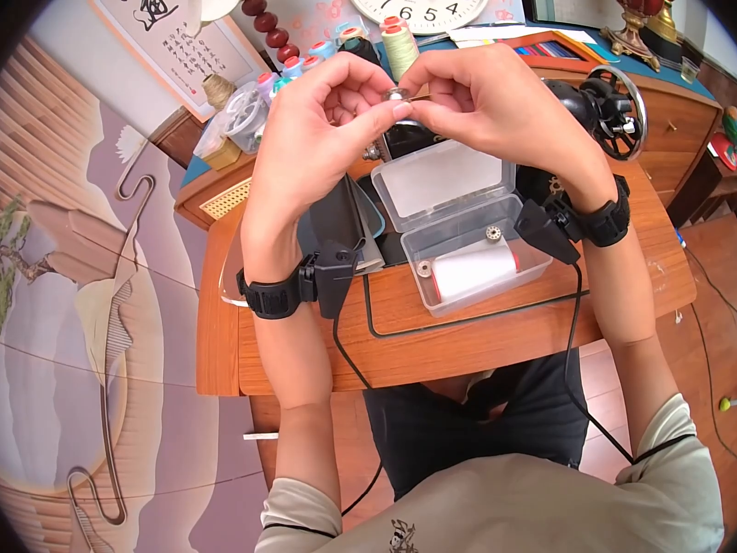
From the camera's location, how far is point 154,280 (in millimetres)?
815

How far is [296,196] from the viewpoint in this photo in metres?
0.165

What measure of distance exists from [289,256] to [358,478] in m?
1.066

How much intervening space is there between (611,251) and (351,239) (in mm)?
292

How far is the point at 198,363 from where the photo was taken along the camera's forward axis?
512 millimetres

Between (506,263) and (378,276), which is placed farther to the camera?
(378,276)

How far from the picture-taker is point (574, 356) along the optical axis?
46.1 centimetres

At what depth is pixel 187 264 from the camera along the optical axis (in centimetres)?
91.5

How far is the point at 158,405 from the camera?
2.249 ft

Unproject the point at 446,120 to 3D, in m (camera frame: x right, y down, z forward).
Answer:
(0.048, -0.099, 0.155)

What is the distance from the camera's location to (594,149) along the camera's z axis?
0.408 ft

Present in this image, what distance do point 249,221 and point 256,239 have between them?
0.013 meters

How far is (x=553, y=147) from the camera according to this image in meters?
0.128

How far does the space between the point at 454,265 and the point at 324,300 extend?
0.160 metres

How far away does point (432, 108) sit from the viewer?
0.157 metres

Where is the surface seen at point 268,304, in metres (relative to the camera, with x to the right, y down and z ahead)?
(-0.076, 0.021, 0.207)

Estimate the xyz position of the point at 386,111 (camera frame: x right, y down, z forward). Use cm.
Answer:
(1.1, -10.7, 16.1)

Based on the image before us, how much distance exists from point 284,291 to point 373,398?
0.513m

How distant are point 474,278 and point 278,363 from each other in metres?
0.234
